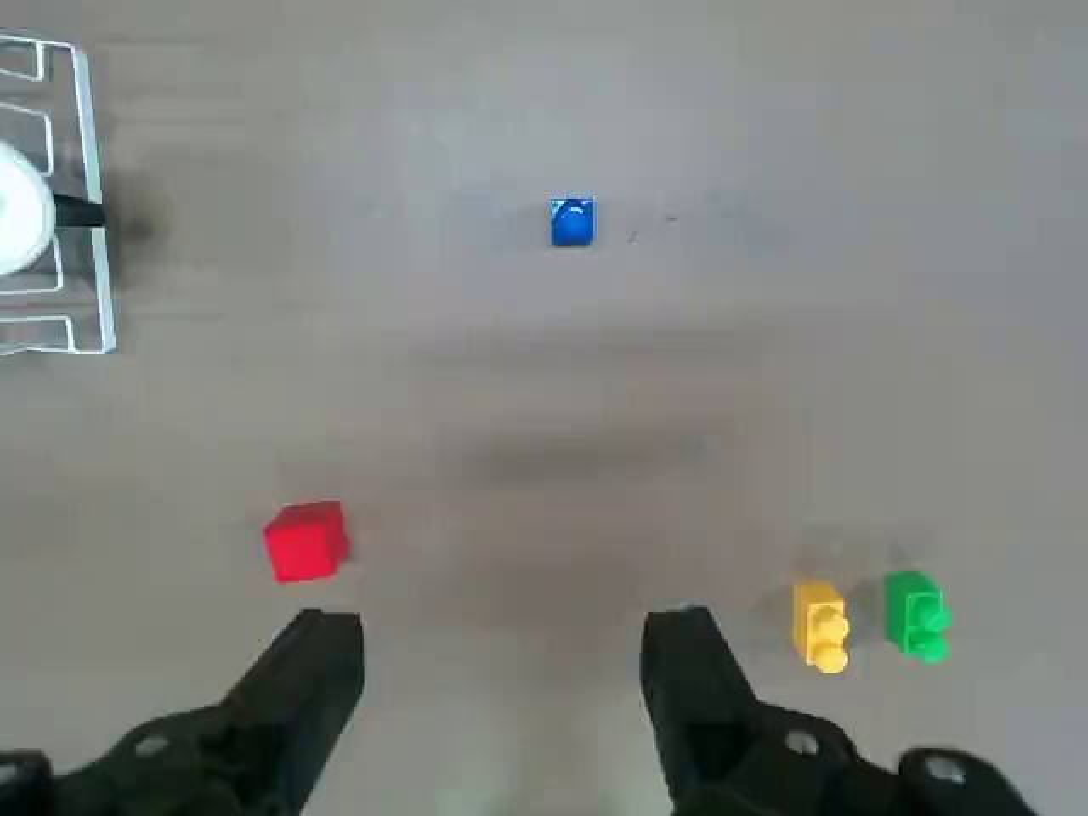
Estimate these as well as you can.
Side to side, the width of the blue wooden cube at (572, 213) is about 3.1 cm.
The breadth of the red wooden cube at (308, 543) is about 6.4 cm.
